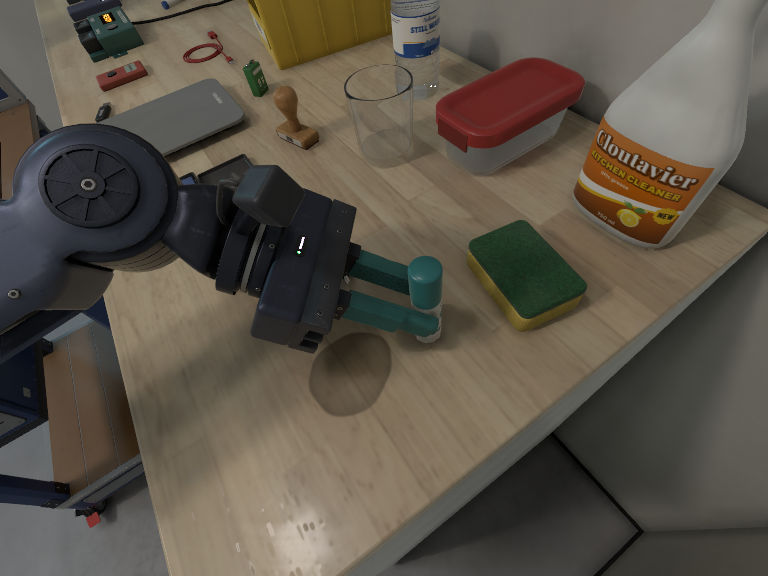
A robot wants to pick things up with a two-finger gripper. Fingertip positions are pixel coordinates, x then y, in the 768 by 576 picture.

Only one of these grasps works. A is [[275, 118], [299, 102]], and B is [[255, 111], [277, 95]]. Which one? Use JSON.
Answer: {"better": "A", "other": "misses"}

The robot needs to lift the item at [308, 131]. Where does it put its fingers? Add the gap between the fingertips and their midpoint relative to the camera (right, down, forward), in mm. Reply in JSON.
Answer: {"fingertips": [[275, 120], [300, 102]], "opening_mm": 48, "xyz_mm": [-129, -238, 498]}

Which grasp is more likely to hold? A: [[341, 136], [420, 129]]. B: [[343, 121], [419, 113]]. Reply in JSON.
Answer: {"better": "B", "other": "slips"}

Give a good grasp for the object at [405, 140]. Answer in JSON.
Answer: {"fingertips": [[345, 125], [420, 114]]}

